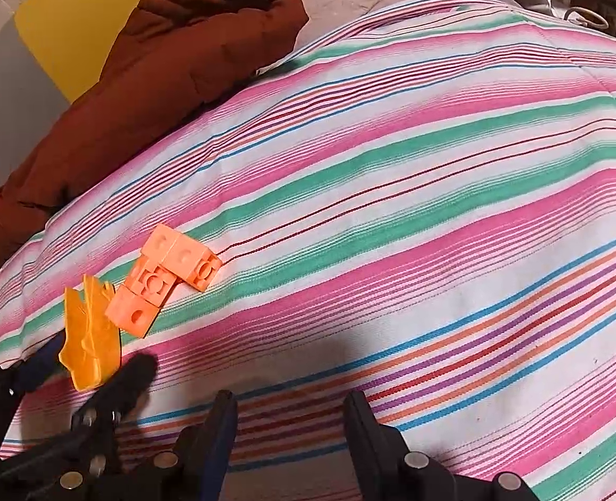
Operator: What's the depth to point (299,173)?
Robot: The depth is 17.9 cm.
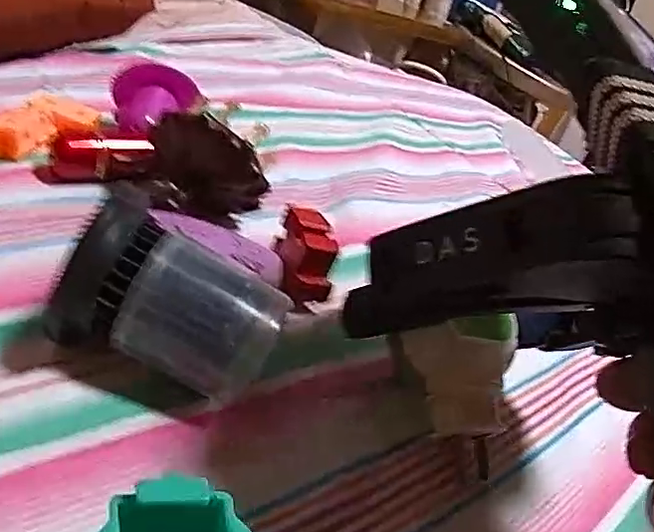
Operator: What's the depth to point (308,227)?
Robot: The depth is 26.1 cm.
